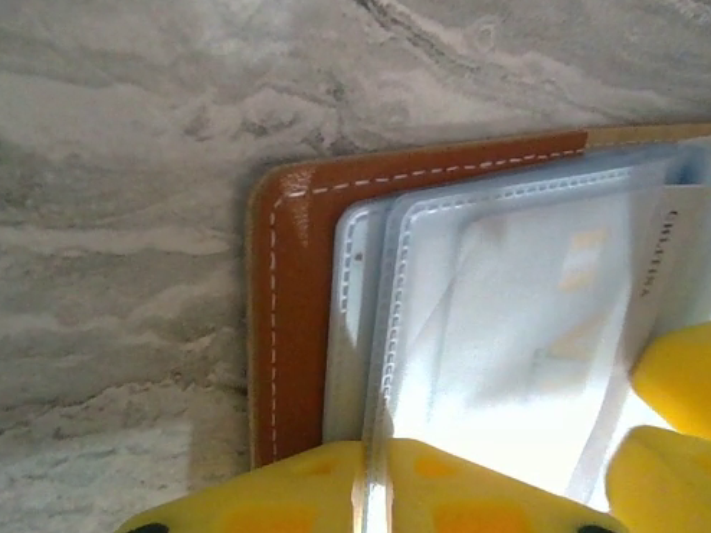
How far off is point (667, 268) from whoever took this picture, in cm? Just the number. 11.2
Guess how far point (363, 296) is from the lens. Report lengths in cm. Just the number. 7.8
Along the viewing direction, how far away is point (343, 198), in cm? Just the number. 7.2
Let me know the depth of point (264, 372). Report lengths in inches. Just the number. 3.1
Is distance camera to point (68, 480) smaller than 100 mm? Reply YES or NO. YES
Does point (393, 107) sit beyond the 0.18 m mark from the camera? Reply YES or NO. NO
